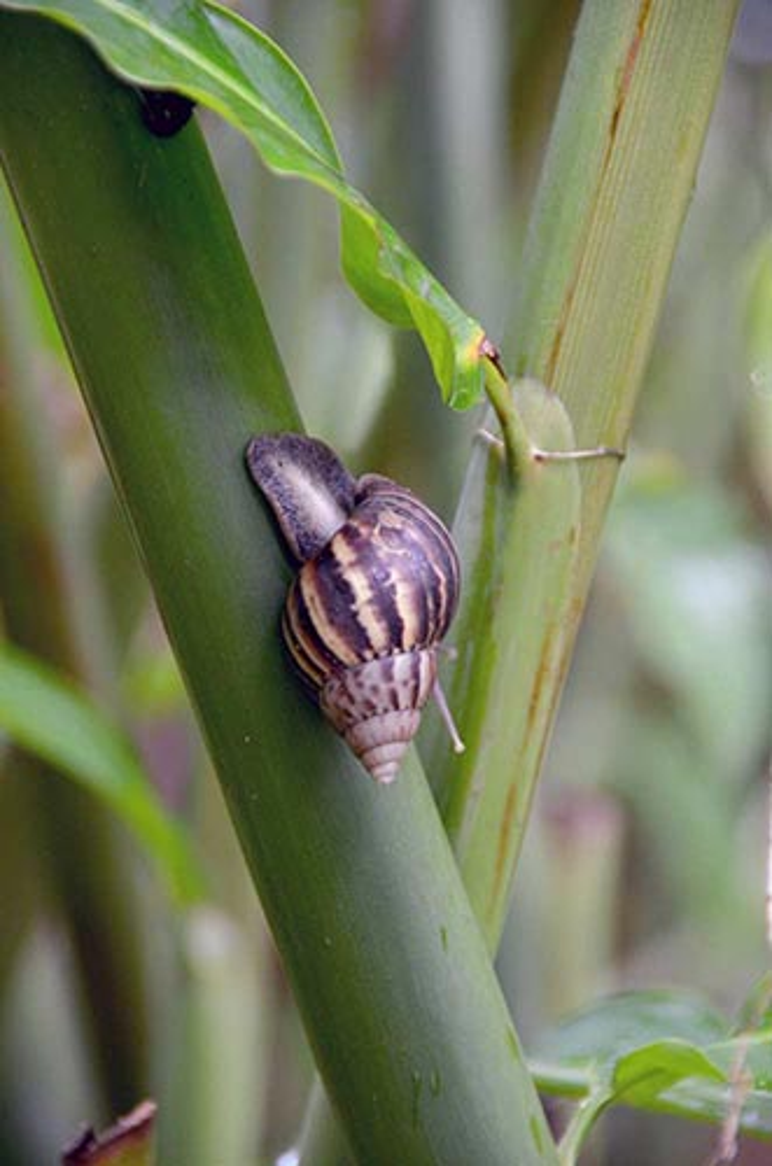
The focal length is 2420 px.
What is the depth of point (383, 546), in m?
0.491
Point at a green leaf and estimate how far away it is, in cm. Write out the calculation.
Pixel: (633, 1027)
Endpoints: (542, 1041), (719, 1013)
Span in pixels = sqrt((719 - 542)^2 + (1041 - 1013)^2) = 179 px
Actual span ≈ 4.1 cm
Depth = focal length * actual span / span in pixels = 2420 * 4.1 / 179 = 55.4 cm
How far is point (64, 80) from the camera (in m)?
0.411
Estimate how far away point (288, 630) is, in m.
0.434
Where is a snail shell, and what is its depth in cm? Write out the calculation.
Pixel: (360, 593)
Endpoints: (313, 439), (392, 780)
Span in pixels = sqrt((392 - 313)^2 + (780 - 439)^2) = 350 px
Actual span ≈ 6.9 cm
Depth = focal length * actual span / span in pixels = 2420 * 6.9 / 350 = 47.7 cm
